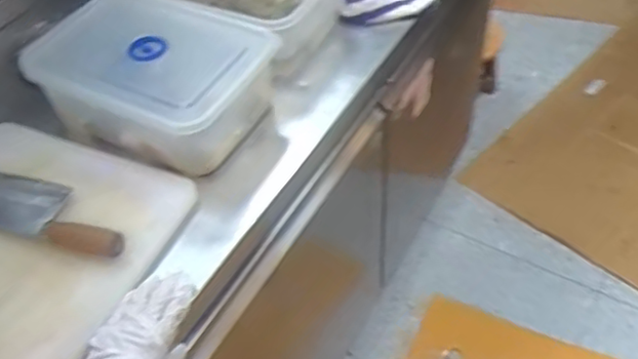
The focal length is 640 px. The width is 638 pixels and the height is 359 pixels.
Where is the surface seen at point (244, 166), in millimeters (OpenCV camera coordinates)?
(-98, -17, 838)

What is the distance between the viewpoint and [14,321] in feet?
2.236

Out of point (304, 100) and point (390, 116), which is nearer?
point (304, 100)

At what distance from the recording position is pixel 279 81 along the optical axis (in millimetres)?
902

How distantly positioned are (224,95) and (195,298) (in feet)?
0.792

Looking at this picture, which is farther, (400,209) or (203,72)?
(400,209)

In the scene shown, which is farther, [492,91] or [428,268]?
[492,91]

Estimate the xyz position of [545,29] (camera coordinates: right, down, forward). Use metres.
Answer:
(0.792, -0.528, 2.303)

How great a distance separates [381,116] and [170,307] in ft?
1.676

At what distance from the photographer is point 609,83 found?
2.020m

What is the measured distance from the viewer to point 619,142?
195.5 centimetres

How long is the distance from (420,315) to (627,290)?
0.496 m

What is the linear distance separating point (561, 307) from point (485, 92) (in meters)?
0.739

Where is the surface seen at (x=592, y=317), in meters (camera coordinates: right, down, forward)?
(0.631, 0.320, 1.525)

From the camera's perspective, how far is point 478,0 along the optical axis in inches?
54.57

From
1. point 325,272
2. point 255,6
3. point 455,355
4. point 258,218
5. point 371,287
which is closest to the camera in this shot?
point 258,218

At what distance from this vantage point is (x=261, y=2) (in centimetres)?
100.0

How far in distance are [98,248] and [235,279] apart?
167mm

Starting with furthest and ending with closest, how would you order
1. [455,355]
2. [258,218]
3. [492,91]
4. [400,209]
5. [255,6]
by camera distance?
1. [492,91]
2. [400,209]
3. [455,355]
4. [255,6]
5. [258,218]

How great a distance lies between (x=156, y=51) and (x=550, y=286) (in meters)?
1.160

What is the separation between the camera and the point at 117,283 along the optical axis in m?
0.697

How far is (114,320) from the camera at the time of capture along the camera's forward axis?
0.668 meters

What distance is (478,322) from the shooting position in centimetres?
152.0
